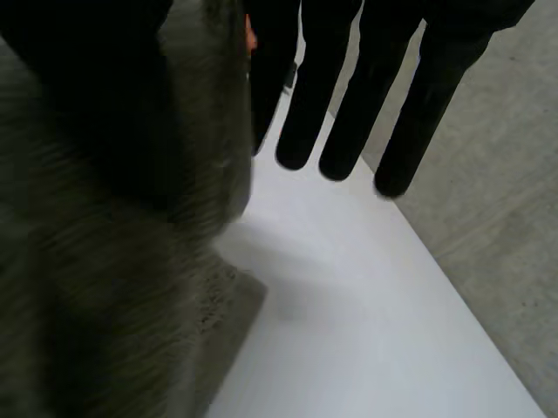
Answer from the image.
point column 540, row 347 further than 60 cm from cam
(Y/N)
N

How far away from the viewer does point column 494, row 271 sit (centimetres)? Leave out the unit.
43.6

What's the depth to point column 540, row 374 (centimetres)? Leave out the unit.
38.9

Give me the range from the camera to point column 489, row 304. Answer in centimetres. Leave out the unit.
43.7

